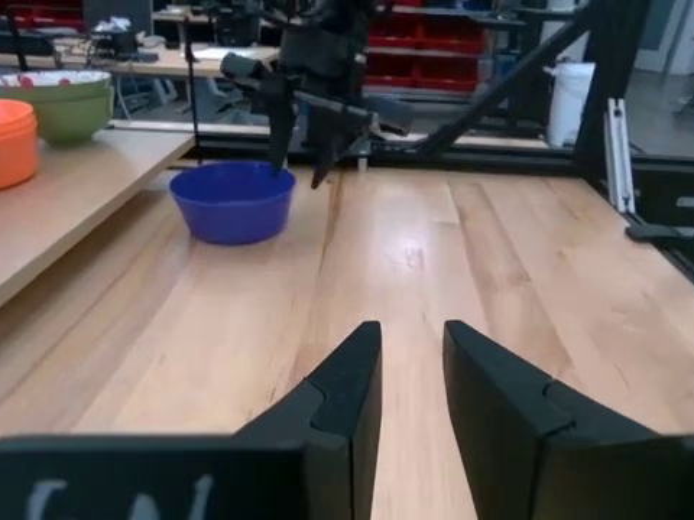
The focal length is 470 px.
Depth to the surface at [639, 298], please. Approximately 15 inches.
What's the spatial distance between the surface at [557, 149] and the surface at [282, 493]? Approximately 29 inches.
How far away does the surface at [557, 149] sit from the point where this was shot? Approximately 26 inches.
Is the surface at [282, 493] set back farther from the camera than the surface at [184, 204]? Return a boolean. False
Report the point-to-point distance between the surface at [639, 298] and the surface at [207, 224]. Approximately 15 inches.
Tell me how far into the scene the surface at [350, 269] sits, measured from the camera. Approximately 16 inches.
